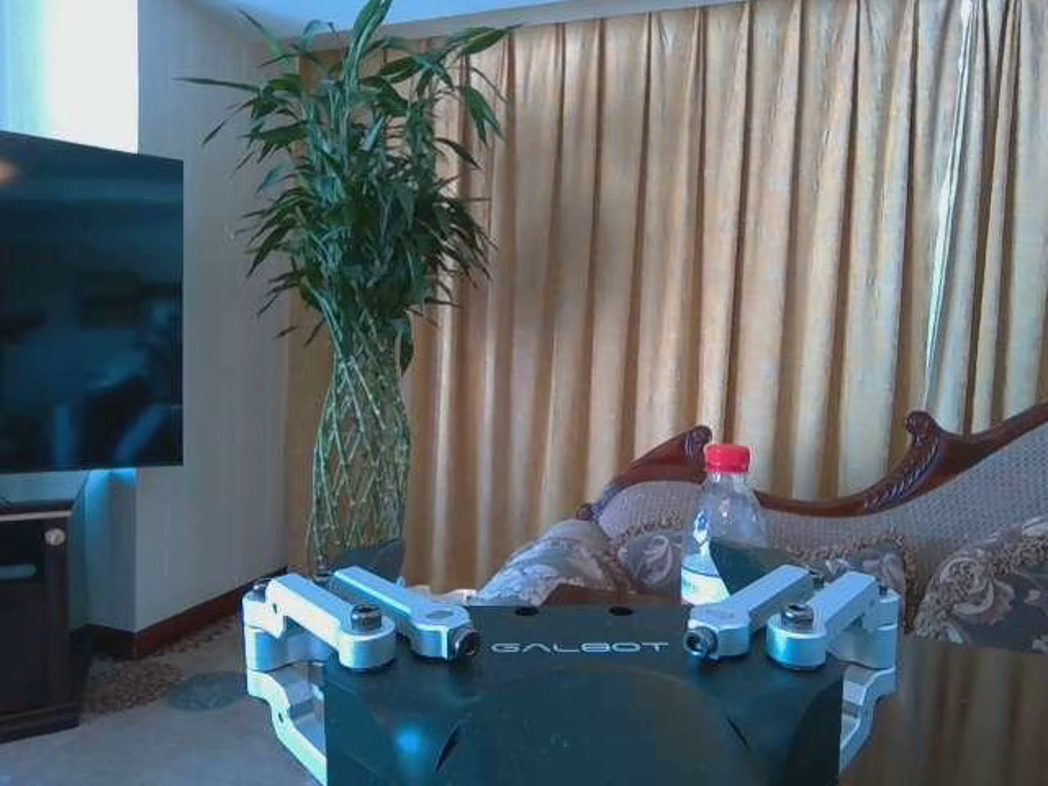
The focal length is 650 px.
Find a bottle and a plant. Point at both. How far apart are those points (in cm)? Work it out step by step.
Bottle: at (729, 516), depth ≈ 47.3 cm
Plant: at (369, 225), depth ≈ 187.8 cm
Gap in the image plane ≈ 85.5 cm
Depth gap = 187.8 - 47.3 = 140.5 cm
Distance = sqrt(gap in the image plane^2 + depth gap^2) = sqrt(85.5^2 + 140.5^2) = 164.5 cm
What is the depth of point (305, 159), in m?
1.922
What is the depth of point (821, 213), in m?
2.218
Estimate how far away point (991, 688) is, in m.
0.546
